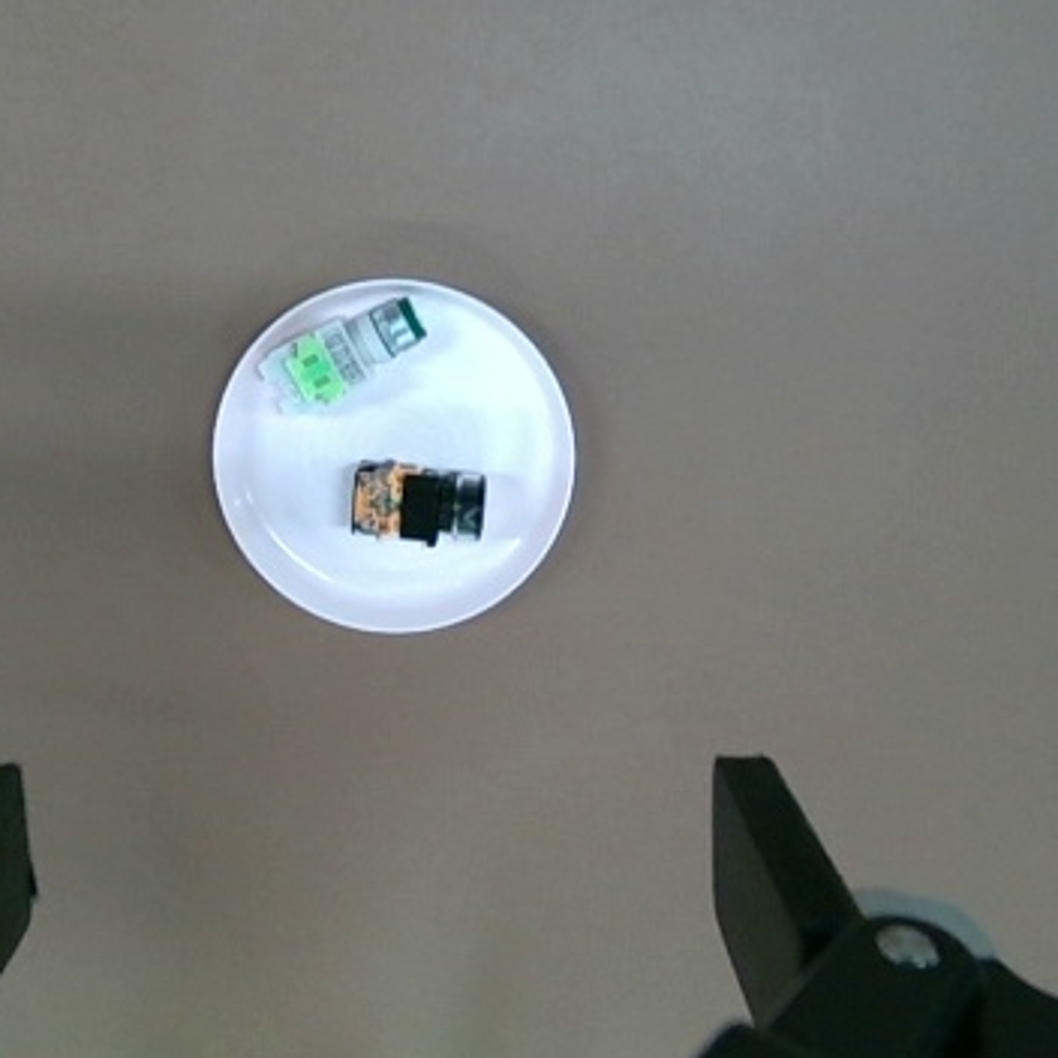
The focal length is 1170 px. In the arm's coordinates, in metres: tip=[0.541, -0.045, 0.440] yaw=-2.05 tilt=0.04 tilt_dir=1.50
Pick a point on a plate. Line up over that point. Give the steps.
Plate: at (470, 401)
Going straight down, the gripper lands at: (448, 363)
Error right in the picture ~ 0.011 m
Error up in the picture ~ -0.020 m
Picture right, in the arm's axes = (cos(yaw), sin(yaw)) = (cos(-2.05), sin(-2.05)) = (-0.461, -0.887)
Picture up, in the arm's axes = (-sin(yaw), cos(yaw)) = (0.887, -0.461)
Move = error right * picture right + error up * picture up = 0.011 * (-0.461, -0.887) + (-0.020) * (0.887, -0.461) = (-0.023, -0.001) m
Target = tip + move = (0.541, -0.045) + (-0.023, -0.001) = (0.518, -0.046) m
Length of the move = sqrt((-0.023)**2 + (-0.001)**2) = 0.023 m
Lined up to begin with (within 0.02 m)? 0.023 >= 0.02, so no
